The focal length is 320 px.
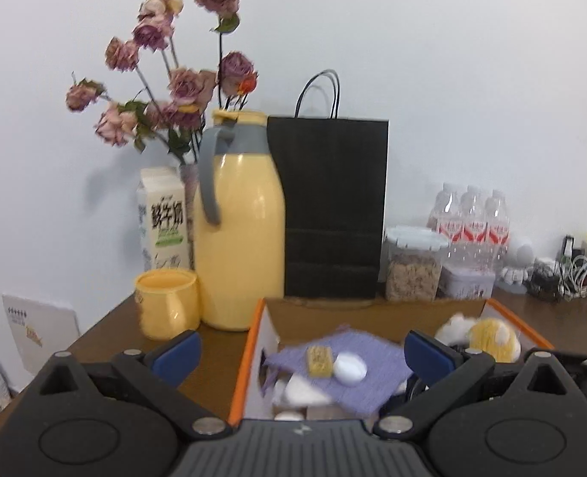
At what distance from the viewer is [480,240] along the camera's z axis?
1.961ft

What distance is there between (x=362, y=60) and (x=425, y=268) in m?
0.443

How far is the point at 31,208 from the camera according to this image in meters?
0.711

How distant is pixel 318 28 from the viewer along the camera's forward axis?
0.580 m

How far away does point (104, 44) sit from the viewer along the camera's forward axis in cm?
60.8

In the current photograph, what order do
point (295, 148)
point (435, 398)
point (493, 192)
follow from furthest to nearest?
point (493, 192)
point (295, 148)
point (435, 398)

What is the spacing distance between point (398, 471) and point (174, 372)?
0.304 ft

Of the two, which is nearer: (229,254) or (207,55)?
(229,254)

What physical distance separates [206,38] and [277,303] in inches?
23.48

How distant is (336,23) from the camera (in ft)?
1.883

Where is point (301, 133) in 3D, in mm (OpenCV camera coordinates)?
(14, -183, 539)

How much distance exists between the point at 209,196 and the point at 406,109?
0.463 m

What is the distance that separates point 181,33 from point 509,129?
789 mm

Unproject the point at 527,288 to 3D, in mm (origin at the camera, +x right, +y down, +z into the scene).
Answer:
(562, 113, 611)

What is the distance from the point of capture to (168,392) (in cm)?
6.9

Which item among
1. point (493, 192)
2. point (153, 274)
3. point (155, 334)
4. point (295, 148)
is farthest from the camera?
point (493, 192)

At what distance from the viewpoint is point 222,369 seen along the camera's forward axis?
35.5 cm

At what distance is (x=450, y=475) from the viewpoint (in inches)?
1.52

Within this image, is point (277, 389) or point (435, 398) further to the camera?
point (277, 389)

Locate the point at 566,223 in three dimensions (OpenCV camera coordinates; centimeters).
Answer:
(72.4, -5.2, 61.7)

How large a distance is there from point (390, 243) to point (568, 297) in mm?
506

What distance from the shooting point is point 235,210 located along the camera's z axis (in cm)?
41.5

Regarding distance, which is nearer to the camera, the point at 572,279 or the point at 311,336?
the point at 311,336
